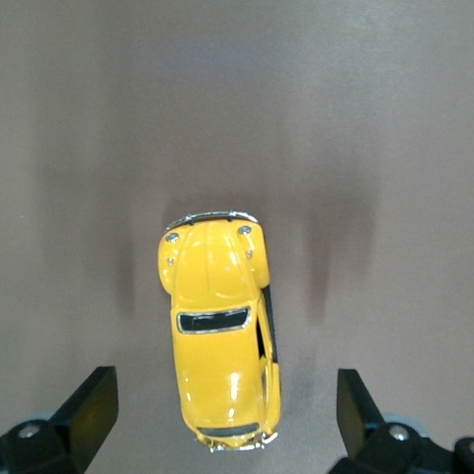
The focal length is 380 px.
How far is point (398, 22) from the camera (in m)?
0.16
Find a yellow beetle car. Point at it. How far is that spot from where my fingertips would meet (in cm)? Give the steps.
Where the fingertips would meet: at (231, 377), depth ≈ 16.4 cm
Yellow beetle car: at (212, 266), depth ≈ 15.6 cm
Ahead = object depth − fingertip depth = 15.6 − 16.4 = -0.8 cm
Right of the fingertips ≈ -0.7 cm
Down from the fingertips ≈ -4.8 cm
Total distance = √(ahead² + right² + down²) = √((-0.8)² + (-0.7)² + (-4.8)²) = 4.9 cm
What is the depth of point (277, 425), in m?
0.19
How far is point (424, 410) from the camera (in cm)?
19.1
